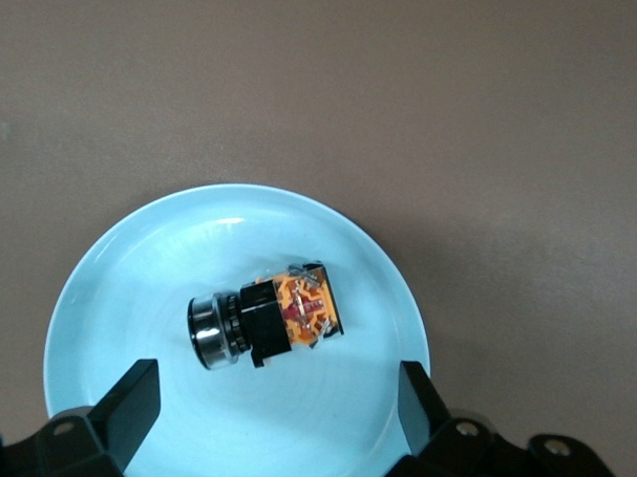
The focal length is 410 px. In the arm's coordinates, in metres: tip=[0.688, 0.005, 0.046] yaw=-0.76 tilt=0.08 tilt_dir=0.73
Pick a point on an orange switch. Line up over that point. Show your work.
Orange switch: at (280, 315)
Going straight down, the gripper lands at: (283, 353)
Error right in the picture ≈ 0.001 m
Error up in the picture ≈ 0.025 m
Picture right, in the arm's axes = (cos(yaw), sin(yaw)) = (cos(-0.76), sin(-0.76)) = (0.725, -0.689)
Picture up, in the arm's axes = (-sin(yaw), cos(yaw)) = (0.689, 0.725)
Move = error right × picture right + error up × picture up = 0.001 × (0.725, -0.689) + 0.025 × (0.689, 0.725) = (0.018, 0.017) m
New position = tip + move = (0.688, 0.005) + (0.018, 0.017) = (0.706, 0.022) m
Distance to move = √(0.018² + 0.017²) = 0.025 m
Already lined up (within 0.02 m)? 0.025 ≥ 0.02, so no
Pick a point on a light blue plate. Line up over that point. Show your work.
Light blue plate: at (123, 288)
Going straight down, the gripper lands at: (283, 353)
Error right in the picture ≈ -0.078 m
Error up in the picture ≈ 0.035 m
Picture right, in the arm's axes = (cos(yaw), sin(yaw)) = (cos(-0.76), sin(-0.76)) = (0.725, -0.689)
Picture up, in the arm's axes = (-sin(yaw), cos(yaw)) = (0.689, 0.725)
Move = error right × picture right + error up × picture up = -0.078 × (0.725, -0.689) + 0.035 × (0.689, 0.725) = (-0.032, 0.079) m
New position = tip + move = (0.688, 0.005) + (-0.032, 0.079) = (0.656, 0.084) m
Distance to move = √((-0.032)² + 0.079²) = 0.085 m
Already lined up (within 0.02 m)? 0.085 ≥ 0.02, so no
